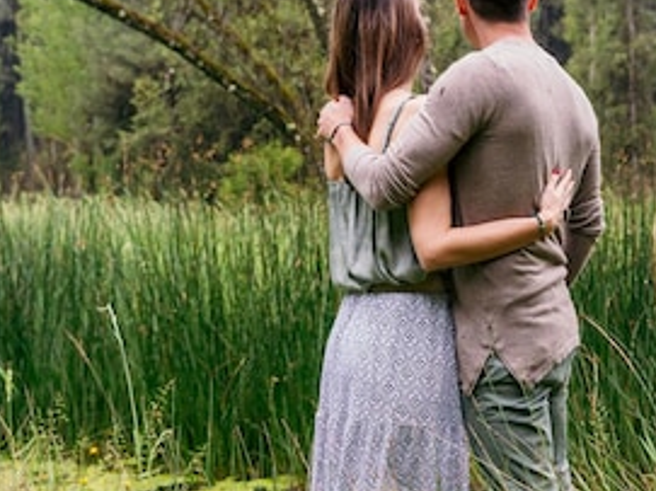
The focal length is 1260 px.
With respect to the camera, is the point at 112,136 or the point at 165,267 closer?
the point at 165,267

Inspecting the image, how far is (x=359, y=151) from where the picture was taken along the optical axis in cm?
244

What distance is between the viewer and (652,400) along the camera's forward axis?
135 inches

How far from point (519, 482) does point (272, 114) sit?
6.31 metres

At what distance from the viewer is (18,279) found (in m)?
5.14

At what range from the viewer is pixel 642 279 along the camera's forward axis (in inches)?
162

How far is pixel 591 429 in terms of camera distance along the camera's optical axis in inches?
152

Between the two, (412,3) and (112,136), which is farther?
(112,136)

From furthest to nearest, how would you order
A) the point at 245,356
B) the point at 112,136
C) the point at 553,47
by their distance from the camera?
1. the point at 553,47
2. the point at 112,136
3. the point at 245,356

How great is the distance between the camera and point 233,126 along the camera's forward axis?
75.5 feet

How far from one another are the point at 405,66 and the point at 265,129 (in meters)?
19.0

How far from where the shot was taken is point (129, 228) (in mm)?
6006

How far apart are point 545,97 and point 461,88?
0.65 feet

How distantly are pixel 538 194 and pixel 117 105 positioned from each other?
29.1 metres

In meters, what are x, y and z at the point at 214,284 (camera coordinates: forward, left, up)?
(4.67, 0.41, -0.14)

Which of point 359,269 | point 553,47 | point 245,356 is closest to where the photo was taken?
point 359,269

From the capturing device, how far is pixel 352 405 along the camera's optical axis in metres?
2.49

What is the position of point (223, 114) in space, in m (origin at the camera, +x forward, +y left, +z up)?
(23.86, 1.92, 2.43)

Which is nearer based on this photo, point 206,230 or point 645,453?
point 645,453

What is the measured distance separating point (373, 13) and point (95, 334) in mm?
2806

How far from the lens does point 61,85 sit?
37542 mm

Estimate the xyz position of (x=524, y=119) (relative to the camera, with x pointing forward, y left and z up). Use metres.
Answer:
(2.39, -0.38, 0.24)

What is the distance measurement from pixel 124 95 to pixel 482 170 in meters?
28.5
